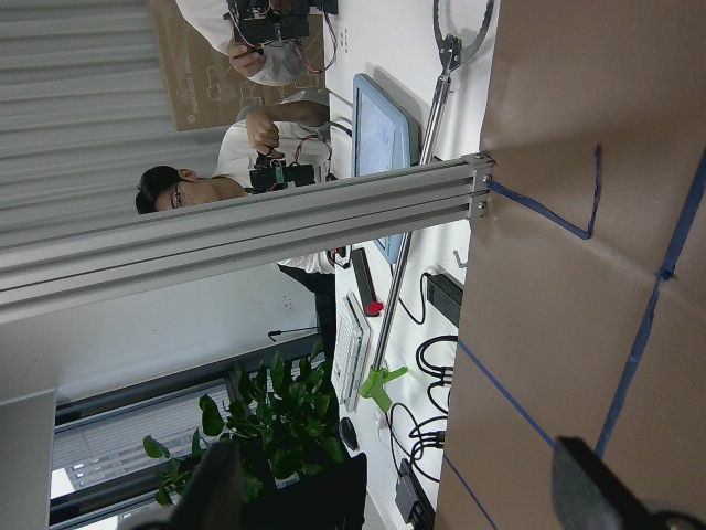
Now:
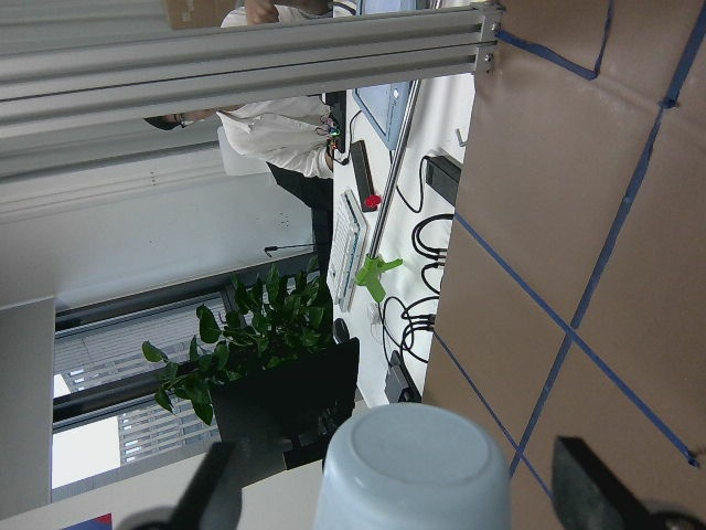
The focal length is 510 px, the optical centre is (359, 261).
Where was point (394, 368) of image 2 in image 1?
[404, 478]
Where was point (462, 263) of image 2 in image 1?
[470, 393]
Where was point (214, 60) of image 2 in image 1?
[214, 234]
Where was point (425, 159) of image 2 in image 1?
[425, 276]
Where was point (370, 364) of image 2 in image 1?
[379, 471]
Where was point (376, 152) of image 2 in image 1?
[377, 261]
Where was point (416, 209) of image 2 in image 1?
[419, 320]
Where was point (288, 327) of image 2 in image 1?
[293, 416]
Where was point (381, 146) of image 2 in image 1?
[381, 258]
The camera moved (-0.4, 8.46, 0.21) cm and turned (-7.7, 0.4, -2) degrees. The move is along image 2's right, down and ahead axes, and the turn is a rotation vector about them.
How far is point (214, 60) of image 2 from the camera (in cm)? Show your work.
Same point in image 1: (214, 234)
Lens distortion: small
Without the rotation = (214, 234) rotated by (7.7, -0.4, 2) degrees = (210, 159)
Parallax in y = 159 − 60 = 99 px
Pixels from centre = 159 − 261 = -102 px
Depth = (focal length × move down − pixels from centre × move ahead) / parallax = (510 × 8.46 − (-102) × 0.21) / 99 = (4314.6 − (-21.42)) / 99 = 4336.02 / 99 = 43.8 cm
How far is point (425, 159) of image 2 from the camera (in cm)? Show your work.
Same point in image 1: (425, 276)
Lens distortion: small
Without the rotation = (425, 276) rotated by (7.7, -0.4, 2) degrees = (422, 210)
Parallax in y = 210 − 159 = 51 px
Pixels from centre = 210 − 261 = -51 px
Depth = (focal length × move down − pixels from centre × move ahead) / parallax = (510 × 8.46 − (-51) × 0.21) / 51 = (4314.6 − (-10.71)) / 51 = 4325.31 / 51 = 84.8 cm
